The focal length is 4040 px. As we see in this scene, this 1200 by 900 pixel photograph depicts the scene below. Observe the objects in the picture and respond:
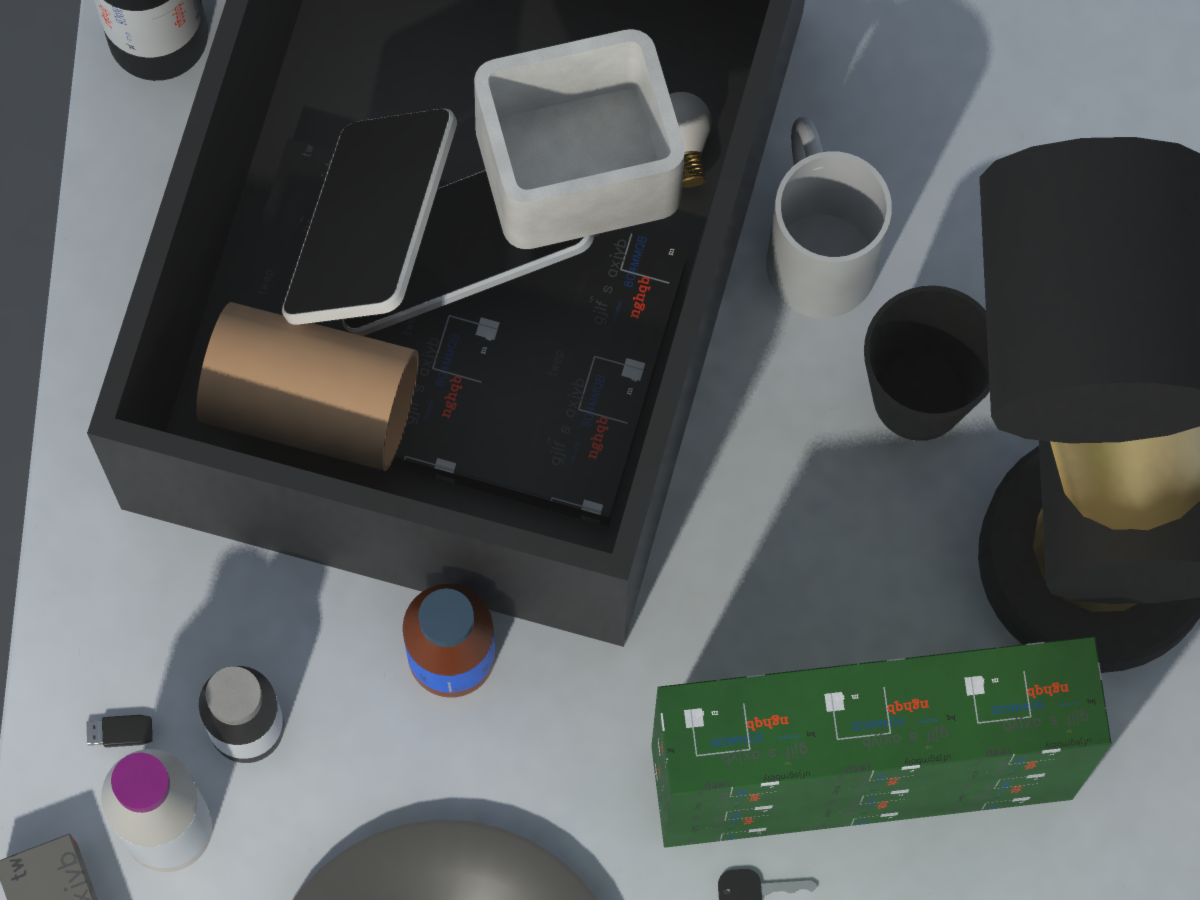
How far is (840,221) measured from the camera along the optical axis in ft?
7.764

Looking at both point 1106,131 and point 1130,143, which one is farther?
point 1106,131

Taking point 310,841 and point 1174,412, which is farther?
point 310,841

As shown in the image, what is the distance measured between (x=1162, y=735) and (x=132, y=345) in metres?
0.623

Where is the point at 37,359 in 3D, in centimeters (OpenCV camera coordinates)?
(-42.4, -6.8, 304.6)

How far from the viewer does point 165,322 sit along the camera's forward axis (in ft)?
7.334

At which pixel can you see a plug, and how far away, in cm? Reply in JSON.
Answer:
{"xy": [120, 731], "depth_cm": 228.3}

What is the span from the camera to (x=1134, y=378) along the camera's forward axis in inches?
68.78

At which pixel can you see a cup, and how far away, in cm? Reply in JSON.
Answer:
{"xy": [927, 360], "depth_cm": 234.5}

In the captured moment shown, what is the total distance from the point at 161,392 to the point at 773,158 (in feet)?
1.277

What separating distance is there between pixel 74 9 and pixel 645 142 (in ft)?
3.156

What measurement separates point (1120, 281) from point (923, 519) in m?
0.580

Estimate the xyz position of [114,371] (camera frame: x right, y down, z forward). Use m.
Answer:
(-0.261, -0.042, 2.168)

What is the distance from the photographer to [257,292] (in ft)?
7.643

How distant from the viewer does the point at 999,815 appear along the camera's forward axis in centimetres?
228.2

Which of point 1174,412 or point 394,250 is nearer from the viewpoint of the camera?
point 1174,412

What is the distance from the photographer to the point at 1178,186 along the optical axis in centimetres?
177.9

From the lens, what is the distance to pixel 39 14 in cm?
311.7

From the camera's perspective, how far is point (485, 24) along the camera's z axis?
2.397 metres
